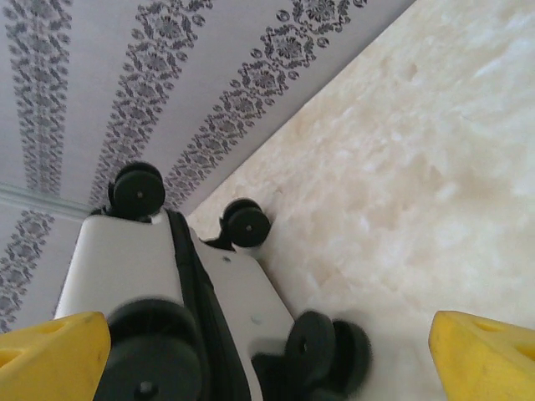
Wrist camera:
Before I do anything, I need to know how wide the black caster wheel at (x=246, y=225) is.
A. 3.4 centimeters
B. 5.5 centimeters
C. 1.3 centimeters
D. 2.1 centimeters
B
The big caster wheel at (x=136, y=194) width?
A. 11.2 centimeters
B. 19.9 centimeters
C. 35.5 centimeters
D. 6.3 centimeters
D
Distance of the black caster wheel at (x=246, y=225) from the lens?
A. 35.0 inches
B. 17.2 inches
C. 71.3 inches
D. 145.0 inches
B
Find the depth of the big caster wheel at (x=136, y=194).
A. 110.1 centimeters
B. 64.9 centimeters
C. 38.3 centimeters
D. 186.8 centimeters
C
